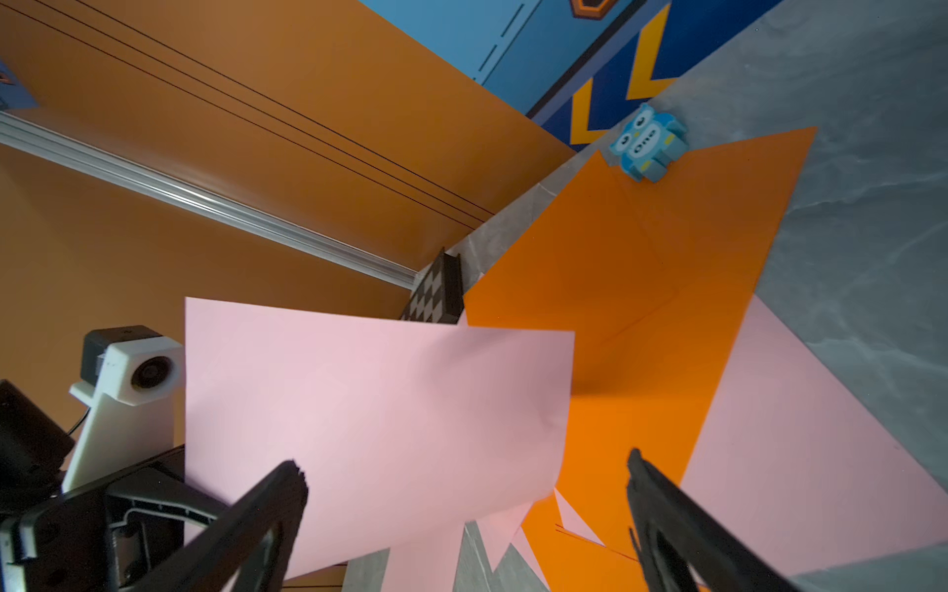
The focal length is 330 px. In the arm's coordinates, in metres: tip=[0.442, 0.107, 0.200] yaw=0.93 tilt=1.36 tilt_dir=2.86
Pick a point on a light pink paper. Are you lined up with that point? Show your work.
Light pink paper: at (416, 416)
Spot straight below the gripper: (786, 529)
Error right in the picture: about -0.092 m
Error up in the picture: about 0.050 m
Picture right, in the arm's axes = (cos(yaw), sin(yaw)) = (cos(0.93), sin(0.93)) = (0.598, 0.802)
Picture up, in the arm's axes = (-sin(yaw), cos(yaw)) = (-0.802, 0.598)
Move = error right * picture right + error up * picture up = -0.092 * (0.598, 0.802) + 0.050 * (-0.802, 0.598) = (-0.095, -0.044) m
Goal = tip + move = (0.442, 0.107) + (-0.095, -0.044) = (0.347, 0.063) m
Distance to move = sqrt((-0.095)^2 + (-0.044)^2) = 0.105 m
Lined up (within 0.02 m)? 0.105 >= 0.02, so no
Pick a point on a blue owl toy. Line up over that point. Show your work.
Blue owl toy: at (650, 144)
Spot straight below the gripper: (786, 529)
Error right in the picture: about 0.044 m (measured parallel to the ground, though from here the point appears left of the landing spot)
Error up in the picture: about 0.269 m
Picture right, in the arm's axes = (cos(yaw), sin(yaw)) = (cos(0.93), sin(0.93)) = (0.598, 0.802)
Picture up, in the arm's axes = (-sin(yaw), cos(yaw)) = (-0.802, 0.598)
Move = error right * picture right + error up * picture up = 0.044 * (0.598, 0.802) + 0.269 * (-0.802, 0.598) = (-0.189, 0.196) m
Goal = tip + move = (0.442, 0.107) + (-0.189, 0.196) = (0.253, 0.303) m
Distance to move = sqrt((-0.189)^2 + 0.196^2) = 0.272 m
Lined up before moving (within 0.02 m)? 0.272 >= 0.02, so no
